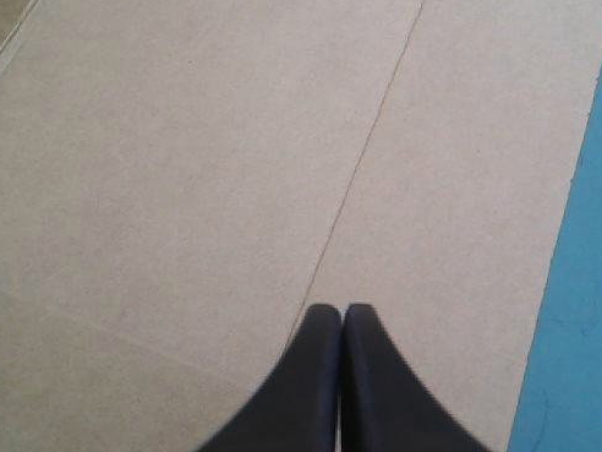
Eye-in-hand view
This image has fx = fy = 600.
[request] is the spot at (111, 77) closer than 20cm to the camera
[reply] No.
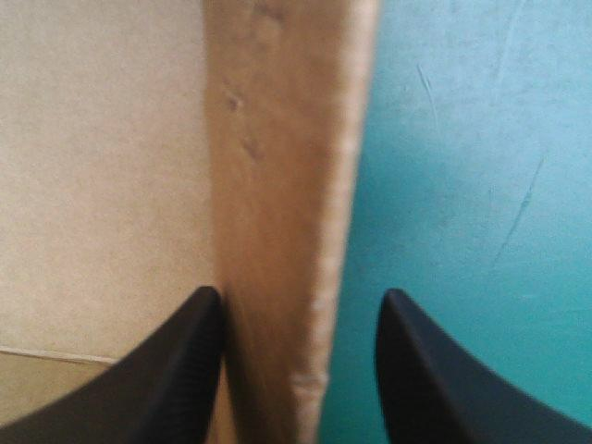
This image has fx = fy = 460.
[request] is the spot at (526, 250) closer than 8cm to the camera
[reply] No.
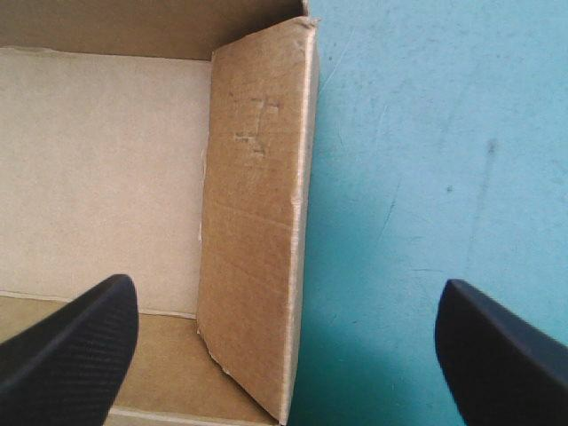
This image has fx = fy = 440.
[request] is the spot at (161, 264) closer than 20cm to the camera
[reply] No.
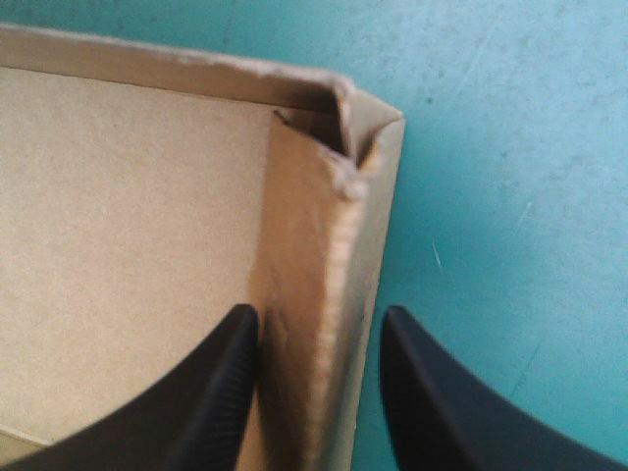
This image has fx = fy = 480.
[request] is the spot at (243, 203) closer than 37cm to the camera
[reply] Yes.
